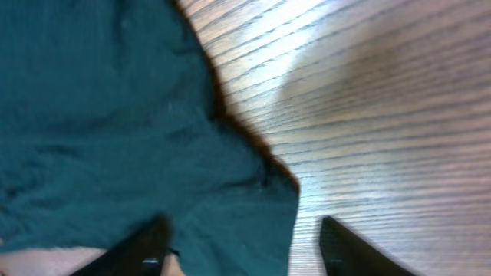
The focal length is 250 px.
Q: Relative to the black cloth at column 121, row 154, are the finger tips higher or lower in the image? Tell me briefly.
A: The finger tips are lower in the image.
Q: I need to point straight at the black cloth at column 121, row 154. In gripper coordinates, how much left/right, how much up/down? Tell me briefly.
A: Go 0.126 meters left and 0.051 meters down.
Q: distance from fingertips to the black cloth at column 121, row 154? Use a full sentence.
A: The gap from the gripper tips to the black cloth at column 121, row 154 is around 0.203 meters.
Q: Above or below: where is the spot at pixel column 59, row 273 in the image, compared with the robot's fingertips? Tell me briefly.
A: In the image, the spot at pixel column 59, row 273 is below the robot's fingertips.
